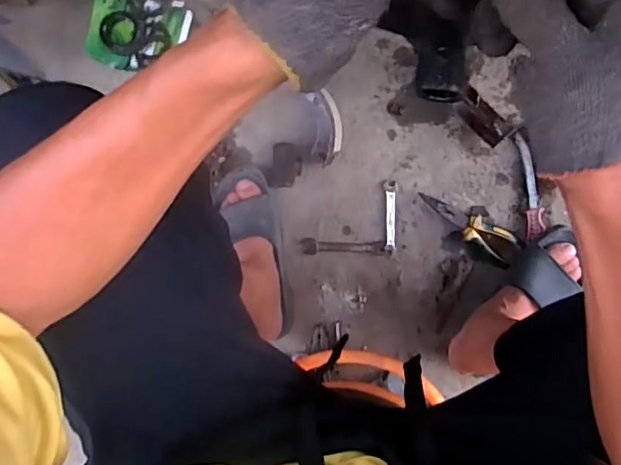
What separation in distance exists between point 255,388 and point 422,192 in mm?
448

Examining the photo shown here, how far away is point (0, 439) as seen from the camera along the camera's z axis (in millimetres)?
308

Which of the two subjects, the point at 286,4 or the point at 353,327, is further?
the point at 353,327

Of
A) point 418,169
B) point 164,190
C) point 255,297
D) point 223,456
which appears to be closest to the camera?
point 164,190

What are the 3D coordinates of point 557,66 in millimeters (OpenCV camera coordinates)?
(124, -83, 257)

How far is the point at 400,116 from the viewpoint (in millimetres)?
853

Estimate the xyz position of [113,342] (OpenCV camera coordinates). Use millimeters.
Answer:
(-152, 87, 467)

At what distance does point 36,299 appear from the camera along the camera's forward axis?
1.163ft

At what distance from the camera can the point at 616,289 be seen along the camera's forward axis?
12.13 inches

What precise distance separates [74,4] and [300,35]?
31.24 inches

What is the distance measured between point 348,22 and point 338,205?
61.9cm

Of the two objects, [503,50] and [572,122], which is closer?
[572,122]

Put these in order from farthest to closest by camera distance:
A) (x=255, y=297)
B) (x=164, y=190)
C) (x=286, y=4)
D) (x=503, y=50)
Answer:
(x=255, y=297)
(x=164, y=190)
(x=503, y=50)
(x=286, y=4)

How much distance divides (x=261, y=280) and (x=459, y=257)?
0.304m

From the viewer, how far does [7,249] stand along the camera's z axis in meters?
0.329

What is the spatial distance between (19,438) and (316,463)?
0.744ft

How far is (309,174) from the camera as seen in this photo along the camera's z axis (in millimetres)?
883

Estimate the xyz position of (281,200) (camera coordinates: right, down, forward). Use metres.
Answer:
(-0.040, -0.052, 0.890)

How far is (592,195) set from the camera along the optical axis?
0.287m

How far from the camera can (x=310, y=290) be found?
89.6 cm

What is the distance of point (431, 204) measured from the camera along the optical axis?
83.8 cm

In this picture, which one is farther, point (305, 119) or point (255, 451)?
point (305, 119)

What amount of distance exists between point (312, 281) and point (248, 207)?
154 mm
